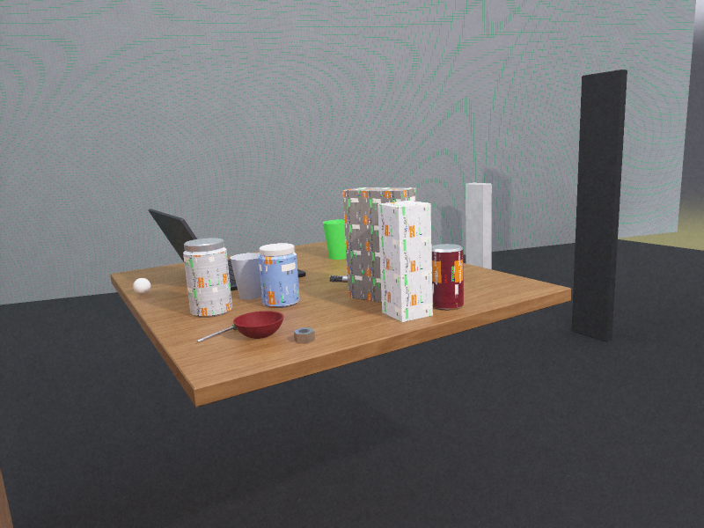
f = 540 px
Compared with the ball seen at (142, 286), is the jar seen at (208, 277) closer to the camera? Yes.
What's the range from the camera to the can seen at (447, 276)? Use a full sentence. The distance between the lens and the can seen at (447, 276) is 103 cm.
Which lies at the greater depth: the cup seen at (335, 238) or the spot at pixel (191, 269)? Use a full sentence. Given the cup seen at (335, 238) and the spot at pixel (191, 269), the farther one from the lens is the cup seen at (335, 238).
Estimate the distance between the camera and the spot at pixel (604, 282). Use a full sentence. The spot at pixel (604, 282) is at a depth of 264 cm.
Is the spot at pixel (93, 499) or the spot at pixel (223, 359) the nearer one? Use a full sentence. Looking at the spot at pixel (93, 499) and the spot at pixel (223, 359), what sits nearer the lens is the spot at pixel (223, 359).
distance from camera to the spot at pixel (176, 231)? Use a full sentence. From where the picture was taken, the spot at pixel (176, 231) is about 132 cm away.
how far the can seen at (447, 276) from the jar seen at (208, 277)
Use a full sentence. Going straight from the can seen at (447, 276) to the jar seen at (208, 277) covers 47 cm.
